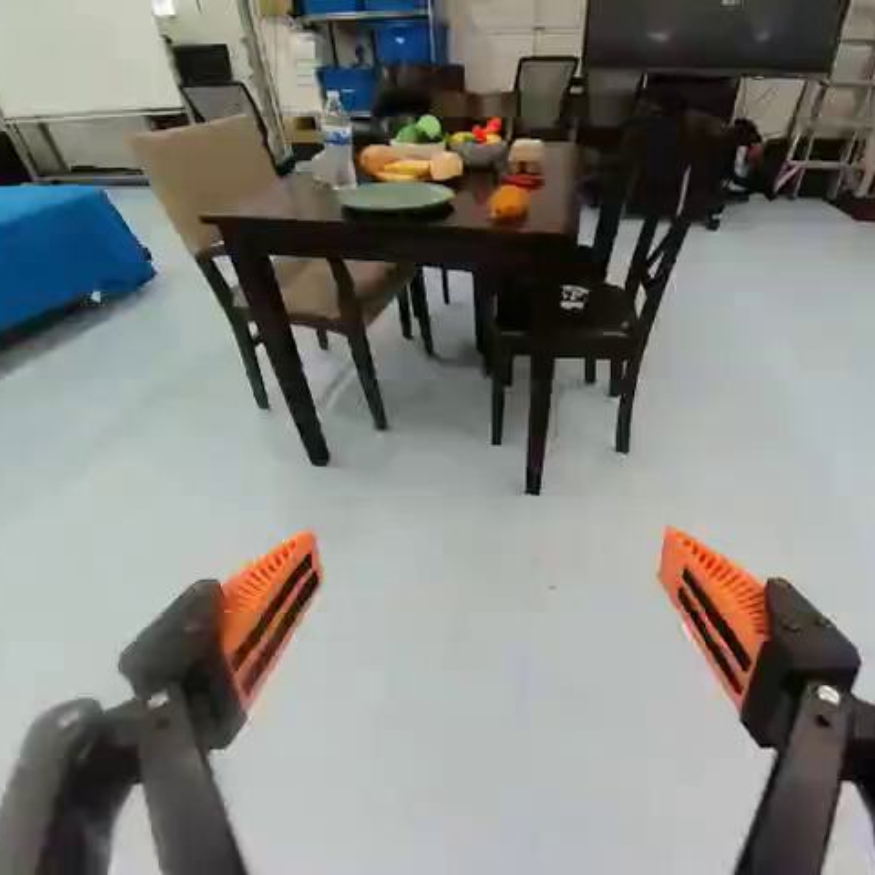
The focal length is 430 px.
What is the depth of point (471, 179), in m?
1.133
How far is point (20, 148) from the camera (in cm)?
418.7
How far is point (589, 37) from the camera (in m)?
2.859
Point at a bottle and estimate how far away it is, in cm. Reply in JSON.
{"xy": [336, 123], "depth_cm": 91.3}
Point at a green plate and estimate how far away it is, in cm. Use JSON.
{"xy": [376, 195], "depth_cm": 92.8}
